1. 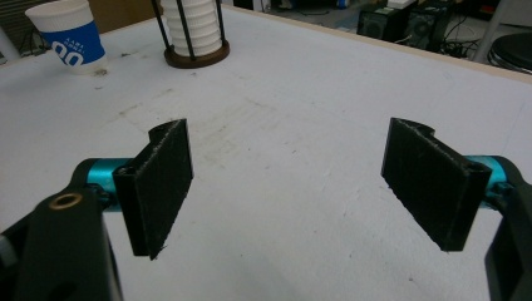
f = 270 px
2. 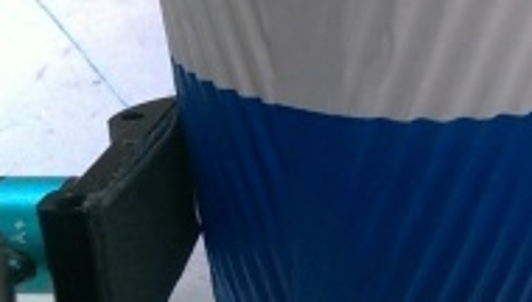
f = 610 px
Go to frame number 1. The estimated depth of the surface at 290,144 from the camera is 27.3 cm.
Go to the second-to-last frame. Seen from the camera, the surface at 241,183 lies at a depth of 23.9 cm.
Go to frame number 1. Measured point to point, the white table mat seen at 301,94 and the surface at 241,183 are 15.6 cm apart.
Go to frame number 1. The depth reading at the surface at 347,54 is 41.9 cm.
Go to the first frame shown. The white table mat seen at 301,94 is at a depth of 34.0 cm.
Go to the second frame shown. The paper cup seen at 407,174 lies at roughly 6.1 cm from the camera.
